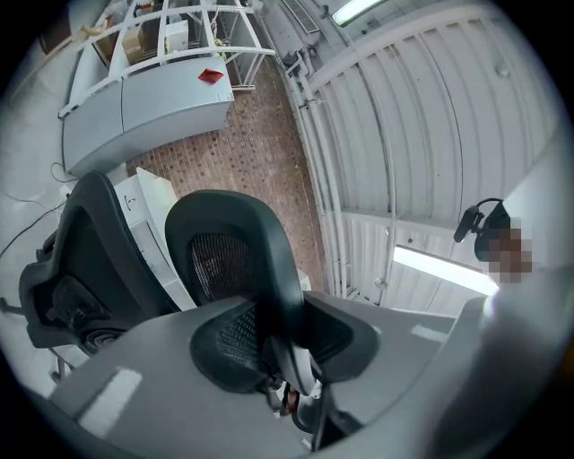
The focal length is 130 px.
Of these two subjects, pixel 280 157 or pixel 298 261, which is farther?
pixel 298 261

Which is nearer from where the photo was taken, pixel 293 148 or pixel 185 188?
pixel 185 188

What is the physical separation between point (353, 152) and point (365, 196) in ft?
2.056

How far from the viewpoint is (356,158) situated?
5.203 ft

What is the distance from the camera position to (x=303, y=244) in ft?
7.067

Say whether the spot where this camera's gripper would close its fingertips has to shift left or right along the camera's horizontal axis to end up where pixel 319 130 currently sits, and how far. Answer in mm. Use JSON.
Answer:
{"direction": "right", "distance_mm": 426}

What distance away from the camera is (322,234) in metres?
2.271

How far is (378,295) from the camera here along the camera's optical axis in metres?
2.081

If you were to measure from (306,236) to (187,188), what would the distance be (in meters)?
1.747

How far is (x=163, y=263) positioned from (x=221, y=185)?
993 mm

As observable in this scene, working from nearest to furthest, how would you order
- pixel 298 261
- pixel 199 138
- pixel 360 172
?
pixel 199 138 < pixel 360 172 < pixel 298 261

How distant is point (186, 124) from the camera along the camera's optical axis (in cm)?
85.2

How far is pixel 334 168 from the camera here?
1978 millimetres

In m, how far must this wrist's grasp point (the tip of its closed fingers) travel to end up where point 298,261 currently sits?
2.125

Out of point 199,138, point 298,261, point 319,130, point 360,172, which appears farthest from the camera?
point 298,261

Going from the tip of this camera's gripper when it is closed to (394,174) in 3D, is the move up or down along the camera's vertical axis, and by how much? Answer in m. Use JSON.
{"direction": "up", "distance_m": 0.640}

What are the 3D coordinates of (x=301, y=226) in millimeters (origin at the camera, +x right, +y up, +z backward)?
(271, 6, -2070)

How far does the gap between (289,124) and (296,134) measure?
18.6cm

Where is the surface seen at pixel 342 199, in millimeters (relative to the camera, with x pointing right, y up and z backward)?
(947, 447, -2094)

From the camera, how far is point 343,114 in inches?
55.73

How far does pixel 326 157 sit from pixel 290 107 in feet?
3.298

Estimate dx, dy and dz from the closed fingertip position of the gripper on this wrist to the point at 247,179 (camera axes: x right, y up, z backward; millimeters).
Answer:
(-455, 622, -1447)

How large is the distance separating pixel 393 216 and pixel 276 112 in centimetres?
198.7

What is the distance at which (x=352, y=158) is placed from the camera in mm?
1635

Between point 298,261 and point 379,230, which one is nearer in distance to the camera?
point 379,230

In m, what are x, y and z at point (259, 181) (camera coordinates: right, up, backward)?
(-0.307, 0.567, -1.634)

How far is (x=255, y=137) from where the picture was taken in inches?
58.84
